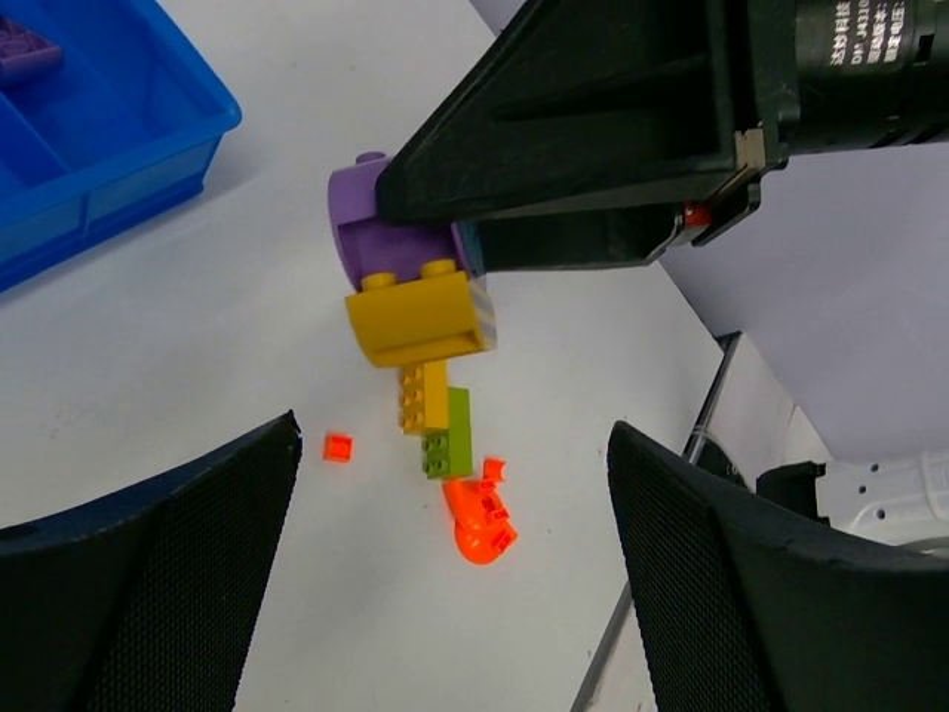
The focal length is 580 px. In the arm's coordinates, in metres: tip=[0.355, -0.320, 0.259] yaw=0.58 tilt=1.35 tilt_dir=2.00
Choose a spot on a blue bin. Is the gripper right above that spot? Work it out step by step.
Blue bin: pixel (104, 141)
Spot straight below the gripper: (221, 529)
Gap right in the picture ~ -0.114 m
Gap up in the picture ~ 0.219 m
Picture right, in the arm's axes = (cos(yaw), sin(yaw)) = (cos(0.58), sin(0.58)) = (0.836, 0.548)
Picture up, in the arm's axes = (-sin(yaw), cos(yaw)) = (-0.548, 0.836)
Move = gap right * picture right + gap up * picture up = -0.114 * (0.836, 0.548) + 0.219 * (-0.548, 0.836) = (-0.215, 0.121) m
Target = tip + move = (0.355, -0.320) + (-0.215, 0.121) = (0.140, -0.199) m
Length of the move = sqrt((-0.215)**2 + 0.121**2) = 0.247 m
Lined up (within 0.02 m)? 0.247 >= 0.02, so no
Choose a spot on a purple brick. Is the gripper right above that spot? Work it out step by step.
Purple brick: pixel (24, 45)
Spot straight below the gripper: (221, 529)
Gap right in the picture ~ -0.157 m
Gap up in the picture ~ 0.236 m
Picture right, in the arm's axes = (cos(yaw), sin(yaw)) = (cos(0.58), sin(0.58)) = (0.836, 0.548)
Picture up, in the arm's axes = (-sin(yaw), cos(yaw)) = (-0.548, 0.836)
Move = gap right * picture right + gap up * picture up = -0.157 * (0.836, 0.548) + 0.236 * (-0.548, 0.836) = (-0.261, 0.111) m
Target = tip + move = (0.355, -0.320) + (-0.261, 0.111) = (0.094, -0.209) m
Length of the move = sqrt((-0.261)**2 + 0.111**2) = 0.284 m
Lined up (within 0.02 m)? 0.284 >= 0.02, so no
